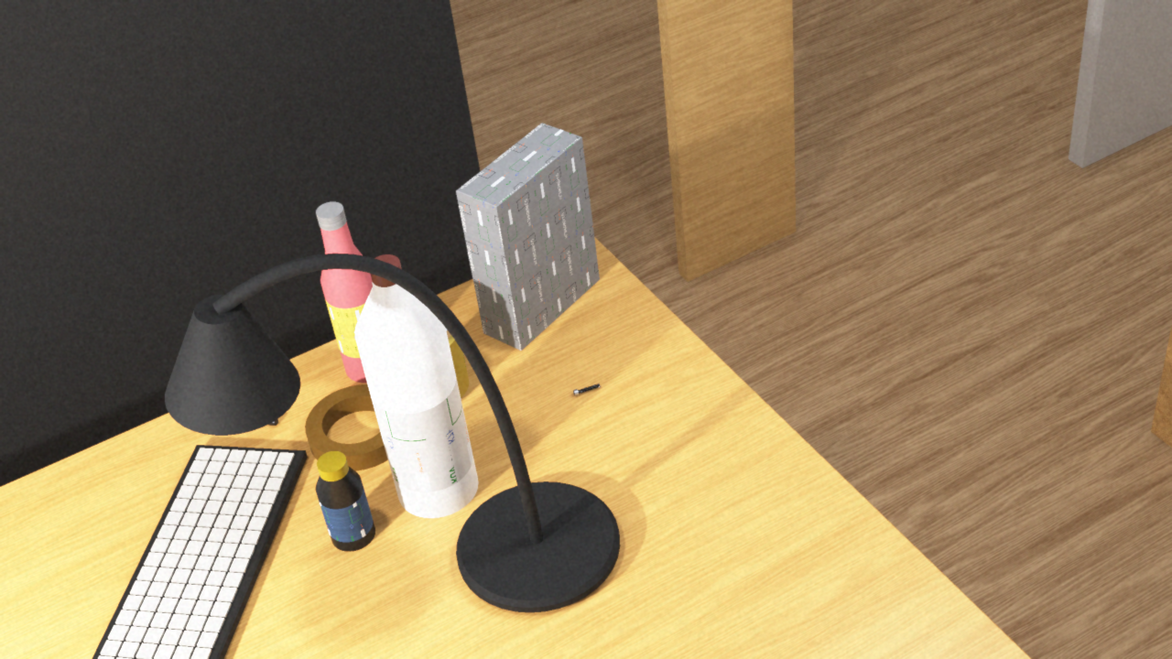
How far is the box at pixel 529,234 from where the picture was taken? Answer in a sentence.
In camera coordinates, the box at pixel 529,234 has a depth of 175 cm.
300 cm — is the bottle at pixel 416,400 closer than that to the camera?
yep
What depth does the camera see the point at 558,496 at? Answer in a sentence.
The depth of the point at 558,496 is 162 cm.
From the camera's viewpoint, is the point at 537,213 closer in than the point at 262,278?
nope
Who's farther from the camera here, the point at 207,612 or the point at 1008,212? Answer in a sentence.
Of the point at 207,612 and the point at 1008,212, the one with the larger depth is the point at 1008,212.
